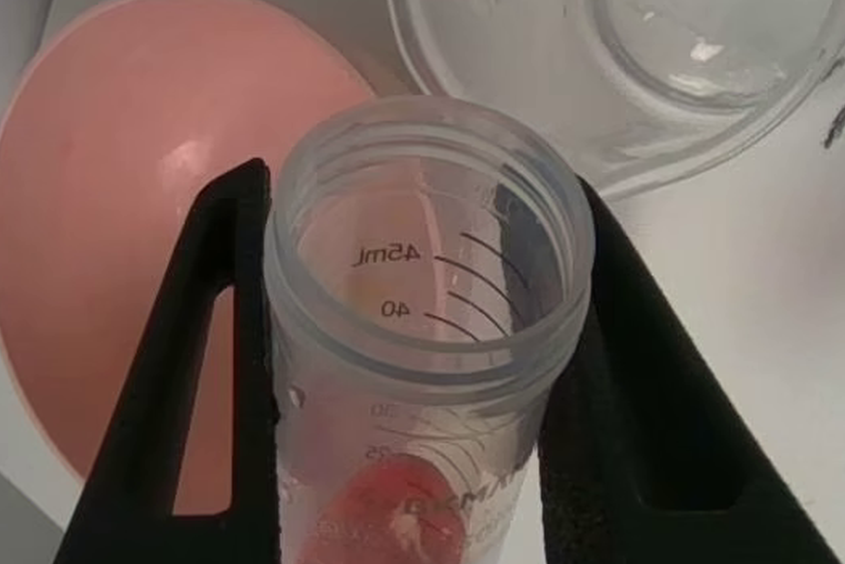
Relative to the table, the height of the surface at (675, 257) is zero centimetres.
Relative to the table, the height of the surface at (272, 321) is twenty centimetres.
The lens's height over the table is twenty-eight centimetres.
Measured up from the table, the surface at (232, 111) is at three centimetres.
